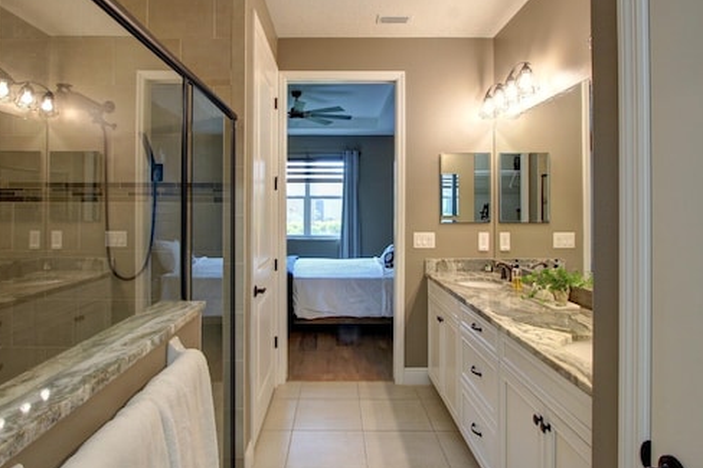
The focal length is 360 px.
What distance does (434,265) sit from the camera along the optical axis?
286cm

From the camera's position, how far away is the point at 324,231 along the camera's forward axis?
6939 millimetres

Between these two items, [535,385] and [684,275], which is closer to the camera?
[684,275]

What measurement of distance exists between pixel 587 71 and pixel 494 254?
57.0 inches

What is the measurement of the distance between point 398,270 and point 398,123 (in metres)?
1.17

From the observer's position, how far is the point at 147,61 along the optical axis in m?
1.56

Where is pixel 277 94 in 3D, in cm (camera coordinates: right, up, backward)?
(-58, 109, -266)

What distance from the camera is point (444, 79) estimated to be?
9.26 ft

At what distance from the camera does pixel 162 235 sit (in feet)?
5.68

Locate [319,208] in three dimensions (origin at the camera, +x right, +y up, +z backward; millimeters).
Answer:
(-651, 534, -6902)

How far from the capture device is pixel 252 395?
2.03m

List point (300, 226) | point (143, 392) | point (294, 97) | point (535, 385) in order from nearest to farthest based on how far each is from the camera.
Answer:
point (143, 392)
point (535, 385)
point (294, 97)
point (300, 226)

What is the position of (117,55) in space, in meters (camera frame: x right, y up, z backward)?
(-1.20, 0.92, -1.70)

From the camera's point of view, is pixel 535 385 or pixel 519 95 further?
pixel 519 95

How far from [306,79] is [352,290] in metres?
2.31

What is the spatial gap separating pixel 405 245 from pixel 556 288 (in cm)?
115

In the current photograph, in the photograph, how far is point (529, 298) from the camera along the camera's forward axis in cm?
204

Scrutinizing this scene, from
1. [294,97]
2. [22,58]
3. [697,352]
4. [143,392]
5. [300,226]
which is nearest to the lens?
[697,352]

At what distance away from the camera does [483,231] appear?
289 cm

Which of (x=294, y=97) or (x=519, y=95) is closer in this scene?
(x=519, y=95)

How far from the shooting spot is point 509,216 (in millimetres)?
2746

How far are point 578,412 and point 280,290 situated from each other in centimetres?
209

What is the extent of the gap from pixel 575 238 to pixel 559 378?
109cm
